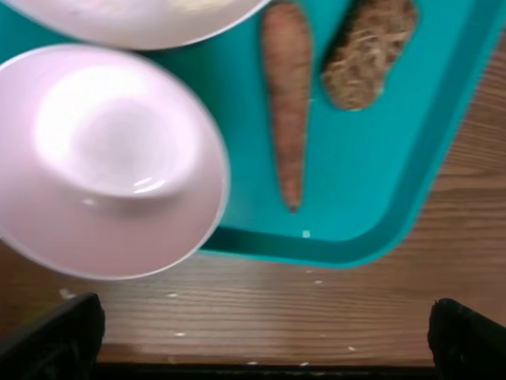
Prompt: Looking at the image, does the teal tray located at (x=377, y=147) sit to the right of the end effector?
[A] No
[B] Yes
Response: B

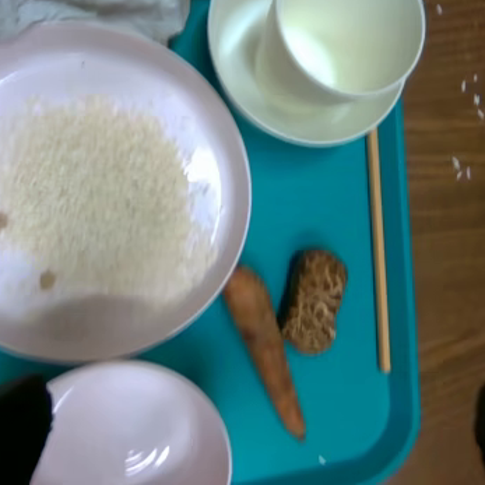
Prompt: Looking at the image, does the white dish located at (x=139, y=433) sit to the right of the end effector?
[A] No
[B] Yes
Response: A

